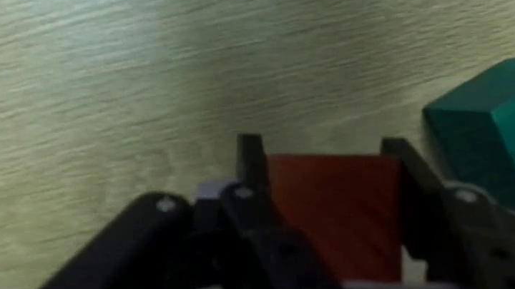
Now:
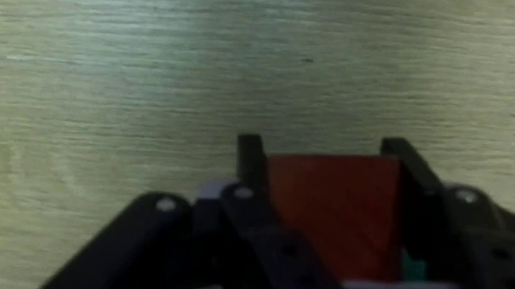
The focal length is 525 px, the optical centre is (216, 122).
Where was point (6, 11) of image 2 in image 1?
[157, 15]
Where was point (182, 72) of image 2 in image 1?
[331, 27]
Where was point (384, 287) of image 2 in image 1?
on the gripper
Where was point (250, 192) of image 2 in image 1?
on the gripper
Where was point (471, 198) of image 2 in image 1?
on the gripper
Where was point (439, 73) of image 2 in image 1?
out of view
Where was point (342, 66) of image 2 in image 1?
out of view
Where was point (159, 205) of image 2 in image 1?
on the gripper
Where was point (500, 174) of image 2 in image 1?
out of view
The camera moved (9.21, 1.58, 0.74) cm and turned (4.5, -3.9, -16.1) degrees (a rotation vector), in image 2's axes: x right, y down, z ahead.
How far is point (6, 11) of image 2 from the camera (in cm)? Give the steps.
Match in image 1: (157, 15)
Lens distortion: small
With the camera's turn undone = (157, 15) rotated by (-4.5, 3.9, 16.1) degrees = (219, 50)
Shift in x = 219 - 6 = 213 px
Pixels from centre = 219 - 216 = 3 px
Depth = (focal length * move right - pixels from centre * move ahead) / shift = (525 * 9.21 - 3 * 0.74) / 213 = (4835.25 - 2.22) / 213 = 4833.03 / 213 = 22.7 cm
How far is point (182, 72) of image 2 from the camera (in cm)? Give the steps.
Match in image 1: (331, 27)
Lens distortion: small
With the camera's turn undone = (331, 27) rotated by (-4.5, 3.9, 16.1) degrees = (384, 108)
Shift in x = 384 - 182 = 202 px
Pixels from centre = 384 - 216 = 168 px
Depth = (focal length * move right - pixels from centre * move ahead) / shift = (525 * 9.21 - 168 * 0.74) / 202 = (4835.25 - 124.32) / 202 = 4710.93 / 202 = 23.3 cm
